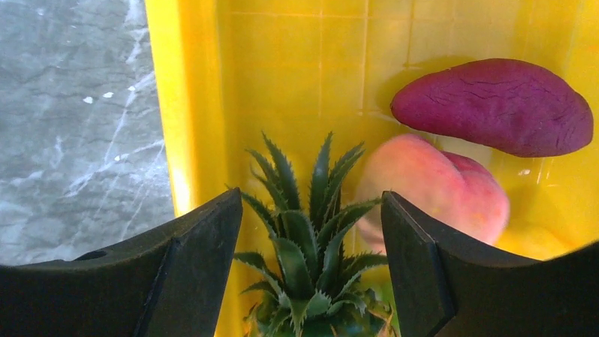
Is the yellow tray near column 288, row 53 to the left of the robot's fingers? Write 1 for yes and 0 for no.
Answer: 1
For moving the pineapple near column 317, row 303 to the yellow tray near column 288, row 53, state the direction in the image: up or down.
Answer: Up
